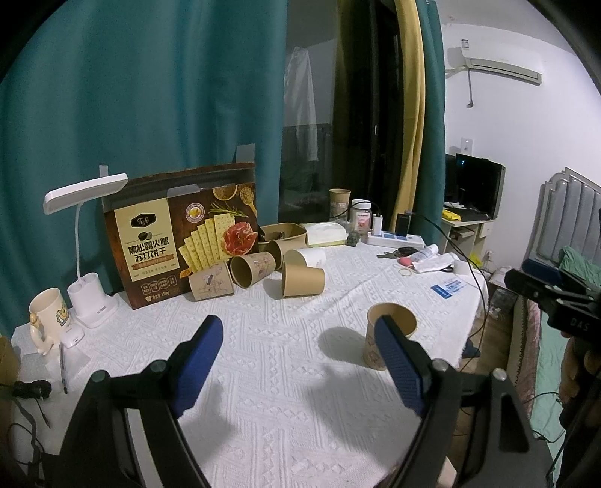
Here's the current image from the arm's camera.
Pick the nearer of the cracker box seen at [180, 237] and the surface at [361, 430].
surface at [361, 430]
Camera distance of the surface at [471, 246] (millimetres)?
1352
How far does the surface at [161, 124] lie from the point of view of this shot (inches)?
15
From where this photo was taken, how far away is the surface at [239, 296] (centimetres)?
46
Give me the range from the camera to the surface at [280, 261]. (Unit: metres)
0.54
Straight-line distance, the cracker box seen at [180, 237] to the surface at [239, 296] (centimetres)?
17
